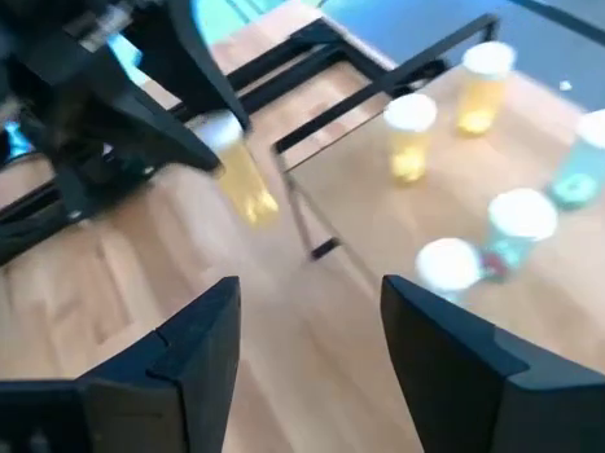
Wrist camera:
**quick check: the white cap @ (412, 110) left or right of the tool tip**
right

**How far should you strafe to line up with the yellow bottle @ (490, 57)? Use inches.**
4.8in to the right

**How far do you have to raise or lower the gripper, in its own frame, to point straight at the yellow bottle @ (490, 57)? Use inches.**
2.3in up

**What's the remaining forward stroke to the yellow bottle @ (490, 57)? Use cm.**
around 18.3cm

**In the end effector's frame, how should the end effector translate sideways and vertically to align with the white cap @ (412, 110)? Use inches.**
2.8in to the right and 1.1in up

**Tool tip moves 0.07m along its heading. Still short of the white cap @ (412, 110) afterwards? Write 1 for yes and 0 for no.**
1

